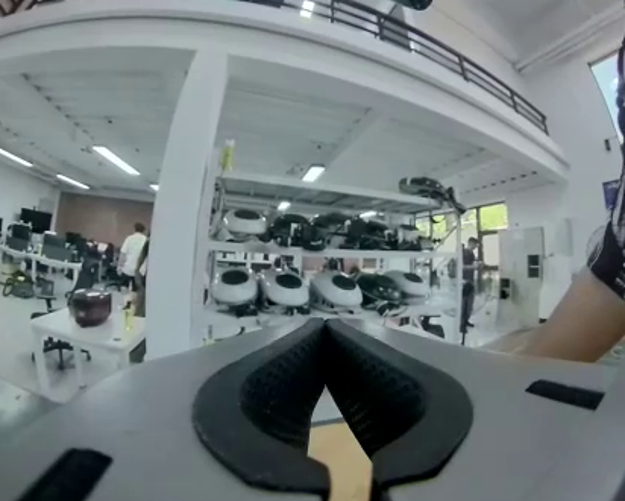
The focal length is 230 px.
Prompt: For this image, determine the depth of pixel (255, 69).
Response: 127 cm

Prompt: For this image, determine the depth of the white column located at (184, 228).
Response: 116 cm

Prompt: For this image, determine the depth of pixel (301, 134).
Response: 266 cm

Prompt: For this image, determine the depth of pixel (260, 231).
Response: 144 cm

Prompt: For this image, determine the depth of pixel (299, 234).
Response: 141 cm

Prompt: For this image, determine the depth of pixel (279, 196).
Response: 183 cm

